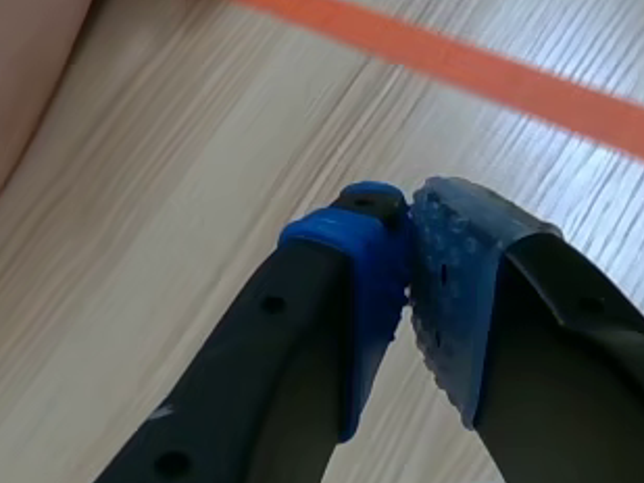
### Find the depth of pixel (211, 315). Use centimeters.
In this image, the depth of pixel (211, 315) is roughly 33.0 cm.

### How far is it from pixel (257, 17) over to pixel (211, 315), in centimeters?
The distance separating pixel (257, 17) and pixel (211, 315) is roughly 15.0 cm.

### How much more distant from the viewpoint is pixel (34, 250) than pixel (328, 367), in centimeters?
Pixel (34, 250) sits deeper in the scene than pixel (328, 367), by 30.9 cm.

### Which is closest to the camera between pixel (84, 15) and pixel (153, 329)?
In this photo, of pixel (84, 15) and pixel (153, 329), the one closer to the camera is pixel (153, 329).

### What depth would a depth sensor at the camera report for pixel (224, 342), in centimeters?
By my estimate, pixel (224, 342) is 7.3 cm from the camera.

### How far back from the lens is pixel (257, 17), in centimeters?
From where the picture was taken, pixel (257, 17) is about 38.9 cm away.

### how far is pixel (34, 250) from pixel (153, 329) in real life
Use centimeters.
Going straight from pixel (153, 329) to pixel (34, 250) covers 9.2 cm.

